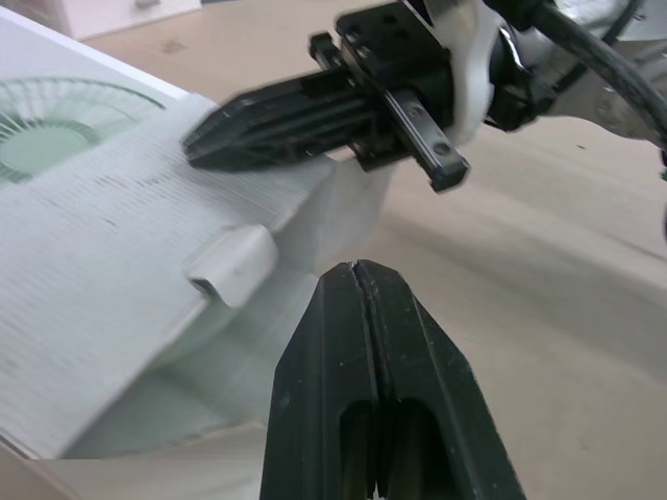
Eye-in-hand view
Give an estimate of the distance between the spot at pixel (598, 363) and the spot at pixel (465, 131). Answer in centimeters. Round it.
They're about 17 centimeters apart.
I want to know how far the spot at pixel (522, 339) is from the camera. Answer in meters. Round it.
Looks like 0.25 meters.
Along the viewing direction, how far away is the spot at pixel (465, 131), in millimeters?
Roughly 183 millimeters.
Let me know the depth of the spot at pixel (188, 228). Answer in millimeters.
The depth is 153 millimeters.
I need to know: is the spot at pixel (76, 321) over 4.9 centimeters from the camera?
Yes.
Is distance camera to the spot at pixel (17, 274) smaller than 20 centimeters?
Yes.
